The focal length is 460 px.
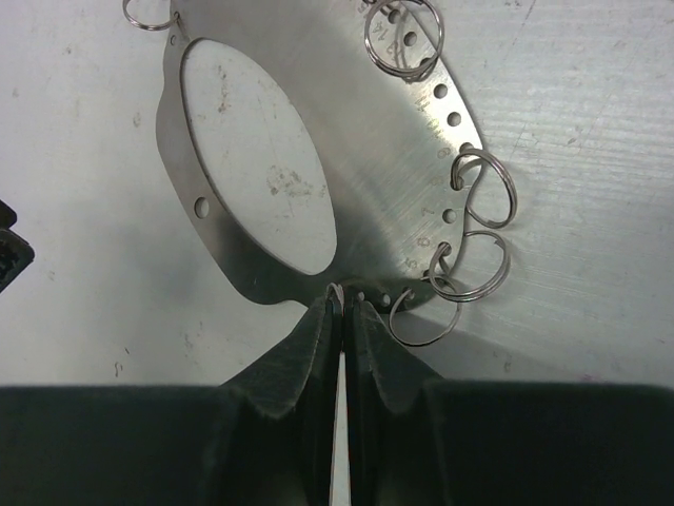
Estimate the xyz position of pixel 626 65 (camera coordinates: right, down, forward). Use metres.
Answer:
(0.069, -0.045, 0.106)

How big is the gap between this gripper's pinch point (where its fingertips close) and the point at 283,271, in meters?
0.034

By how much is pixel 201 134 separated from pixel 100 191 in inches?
3.37

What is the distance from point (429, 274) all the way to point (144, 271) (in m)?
0.150

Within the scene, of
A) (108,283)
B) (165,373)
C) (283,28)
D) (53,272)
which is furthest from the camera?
(53,272)

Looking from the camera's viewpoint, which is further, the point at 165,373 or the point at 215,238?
the point at 165,373

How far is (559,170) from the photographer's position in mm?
116

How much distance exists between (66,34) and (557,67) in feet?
0.850

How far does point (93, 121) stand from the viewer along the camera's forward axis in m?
0.244

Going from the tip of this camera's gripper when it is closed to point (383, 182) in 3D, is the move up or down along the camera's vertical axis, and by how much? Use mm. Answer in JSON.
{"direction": "up", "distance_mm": 40}

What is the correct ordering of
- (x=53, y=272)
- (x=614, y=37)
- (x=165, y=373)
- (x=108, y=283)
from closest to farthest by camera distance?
1. (x=614, y=37)
2. (x=165, y=373)
3. (x=108, y=283)
4. (x=53, y=272)

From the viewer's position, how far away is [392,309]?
0.146m

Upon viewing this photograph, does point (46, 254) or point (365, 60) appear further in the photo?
point (46, 254)

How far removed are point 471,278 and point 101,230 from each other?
201 millimetres

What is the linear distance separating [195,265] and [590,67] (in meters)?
0.164

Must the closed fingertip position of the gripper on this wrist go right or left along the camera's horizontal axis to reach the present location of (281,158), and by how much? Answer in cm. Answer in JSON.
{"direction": "left", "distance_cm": 2.2}

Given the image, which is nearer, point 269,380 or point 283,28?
point 269,380

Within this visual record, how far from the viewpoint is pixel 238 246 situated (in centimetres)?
18.6

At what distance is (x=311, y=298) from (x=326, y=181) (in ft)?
0.139

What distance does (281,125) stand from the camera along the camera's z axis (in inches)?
6.66

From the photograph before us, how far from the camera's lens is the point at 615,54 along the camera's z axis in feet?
0.351

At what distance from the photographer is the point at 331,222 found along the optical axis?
0.521 feet

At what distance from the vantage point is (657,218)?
0.342ft

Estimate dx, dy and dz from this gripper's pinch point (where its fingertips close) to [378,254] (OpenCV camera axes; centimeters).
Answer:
(1.2, -1.7, -0.1)

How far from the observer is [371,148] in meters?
0.147

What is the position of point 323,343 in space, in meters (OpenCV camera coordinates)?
(-0.003, 0.021, 0.108)

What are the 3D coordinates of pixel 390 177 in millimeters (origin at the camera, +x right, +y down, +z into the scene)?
(17, -24, 144)
